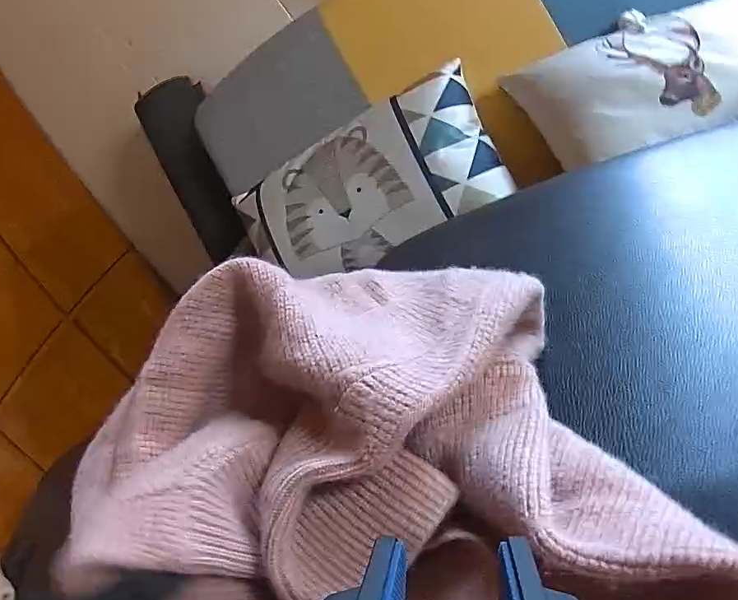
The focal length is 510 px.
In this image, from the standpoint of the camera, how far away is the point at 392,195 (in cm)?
85.7

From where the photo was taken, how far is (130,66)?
118.8 cm

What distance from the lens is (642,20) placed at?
0.705 m

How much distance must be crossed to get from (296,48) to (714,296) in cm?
97.0

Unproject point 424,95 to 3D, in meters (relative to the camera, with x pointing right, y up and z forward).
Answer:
(0.083, 0.357, 0.828)

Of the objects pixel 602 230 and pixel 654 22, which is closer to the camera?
pixel 602 230

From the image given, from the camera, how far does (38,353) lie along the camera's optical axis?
106.5 centimetres

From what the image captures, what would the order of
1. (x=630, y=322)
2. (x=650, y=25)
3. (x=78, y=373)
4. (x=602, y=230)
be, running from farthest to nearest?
(x=78, y=373)
(x=650, y=25)
(x=602, y=230)
(x=630, y=322)

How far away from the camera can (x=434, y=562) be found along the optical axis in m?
0.146

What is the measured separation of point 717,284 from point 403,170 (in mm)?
680

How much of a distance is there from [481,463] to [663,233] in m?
0.202

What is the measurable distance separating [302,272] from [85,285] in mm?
753

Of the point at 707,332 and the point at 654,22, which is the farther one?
the point at 654,22

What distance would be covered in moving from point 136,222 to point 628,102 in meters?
1.341

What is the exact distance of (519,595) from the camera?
3.24 inches

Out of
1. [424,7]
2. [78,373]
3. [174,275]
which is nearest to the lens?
[424,7]

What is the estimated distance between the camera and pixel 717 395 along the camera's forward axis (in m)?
0.158

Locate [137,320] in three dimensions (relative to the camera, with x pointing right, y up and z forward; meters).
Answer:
(-0.685, -0.029, 1.401)

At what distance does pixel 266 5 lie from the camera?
109.5 centimetres

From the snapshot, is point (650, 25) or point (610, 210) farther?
point (650, 25)

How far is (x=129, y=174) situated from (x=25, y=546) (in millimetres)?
1084

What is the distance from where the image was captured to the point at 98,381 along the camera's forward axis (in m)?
1.192

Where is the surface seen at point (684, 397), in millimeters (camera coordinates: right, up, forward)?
(122, -33, 167)
